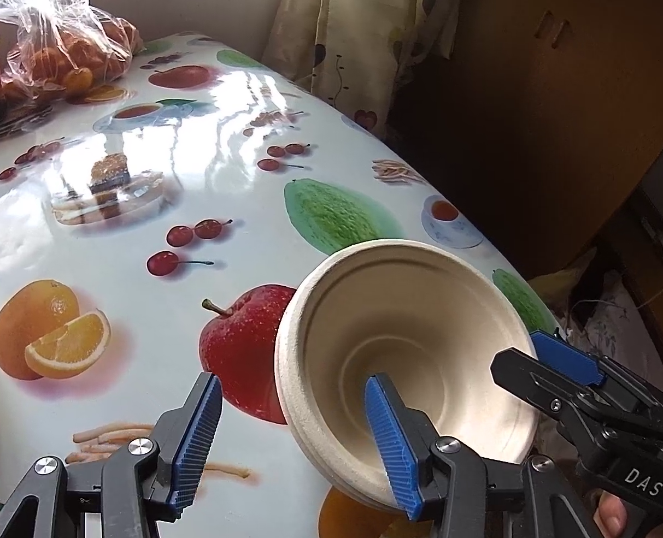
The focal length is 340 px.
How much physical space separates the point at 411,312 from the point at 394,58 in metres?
0.524

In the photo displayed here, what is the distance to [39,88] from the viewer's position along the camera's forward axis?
0.239 m

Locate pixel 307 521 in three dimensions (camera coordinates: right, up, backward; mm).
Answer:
(-8, -121, -129)

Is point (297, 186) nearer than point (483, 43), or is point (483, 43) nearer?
point (297, 186)

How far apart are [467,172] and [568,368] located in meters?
0.850

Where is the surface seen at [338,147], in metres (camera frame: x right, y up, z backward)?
(0.010, 0.126, -0.335)

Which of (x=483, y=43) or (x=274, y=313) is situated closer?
(x=274, y=313)

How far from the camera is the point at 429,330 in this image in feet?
0.593

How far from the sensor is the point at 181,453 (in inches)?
2.69

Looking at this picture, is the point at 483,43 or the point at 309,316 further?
the point at 483,43

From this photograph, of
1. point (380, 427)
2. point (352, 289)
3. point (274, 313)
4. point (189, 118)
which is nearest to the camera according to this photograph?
point (380, 427)

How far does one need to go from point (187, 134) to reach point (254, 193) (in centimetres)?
10.7

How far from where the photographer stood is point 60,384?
12.3 cm

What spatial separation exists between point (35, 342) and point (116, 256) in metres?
0.075

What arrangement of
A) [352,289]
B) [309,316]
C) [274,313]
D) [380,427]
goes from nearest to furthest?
[380,427] → [309,316] → [352,289] → [274,313]

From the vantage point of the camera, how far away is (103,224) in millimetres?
192

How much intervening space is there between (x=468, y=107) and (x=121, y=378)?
100.7 centimetres

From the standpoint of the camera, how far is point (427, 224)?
30.0cm

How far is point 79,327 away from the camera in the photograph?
0.477ft

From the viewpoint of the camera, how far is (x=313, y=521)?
0.425ft

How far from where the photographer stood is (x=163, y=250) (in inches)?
7.72

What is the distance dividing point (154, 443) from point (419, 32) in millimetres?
1012

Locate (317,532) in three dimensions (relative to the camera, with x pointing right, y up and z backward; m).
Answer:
(-0.003, -0.126, -0.126)
